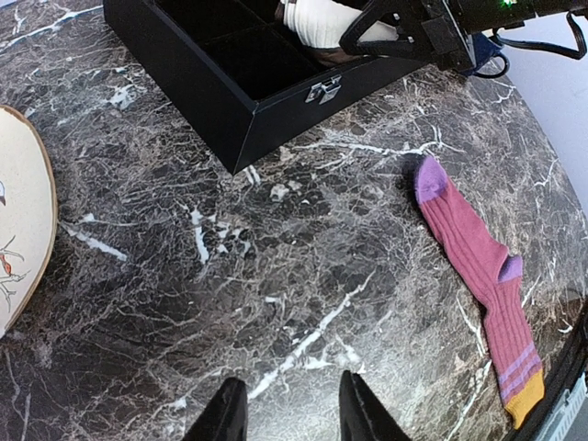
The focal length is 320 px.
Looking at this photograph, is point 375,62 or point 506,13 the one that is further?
point 375,62

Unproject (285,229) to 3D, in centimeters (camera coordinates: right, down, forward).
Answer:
(-0.1, 0.6, 23.4)

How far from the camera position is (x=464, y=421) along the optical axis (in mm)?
221

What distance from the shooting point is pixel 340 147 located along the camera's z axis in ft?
0.912

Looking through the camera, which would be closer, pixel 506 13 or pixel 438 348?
pixel 506 13

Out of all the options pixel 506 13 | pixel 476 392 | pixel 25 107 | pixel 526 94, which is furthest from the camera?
pixel 526 94

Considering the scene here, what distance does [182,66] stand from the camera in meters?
0.194

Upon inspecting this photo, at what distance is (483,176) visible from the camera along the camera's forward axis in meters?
0.339

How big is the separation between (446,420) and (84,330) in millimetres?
298

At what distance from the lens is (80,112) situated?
0.214 meters

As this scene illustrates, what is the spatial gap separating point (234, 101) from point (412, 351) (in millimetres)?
229

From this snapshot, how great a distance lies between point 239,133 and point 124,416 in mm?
197

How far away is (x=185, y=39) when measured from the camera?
17.3 cm

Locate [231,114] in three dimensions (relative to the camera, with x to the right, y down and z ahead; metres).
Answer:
(-0.034, -0.067, 0.187)

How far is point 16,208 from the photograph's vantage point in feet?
0.540

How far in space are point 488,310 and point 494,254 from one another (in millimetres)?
66

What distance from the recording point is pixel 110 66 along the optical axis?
0.237 m

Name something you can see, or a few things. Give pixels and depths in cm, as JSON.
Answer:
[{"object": "round beige disc", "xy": [23, 212], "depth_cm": 16.5}]
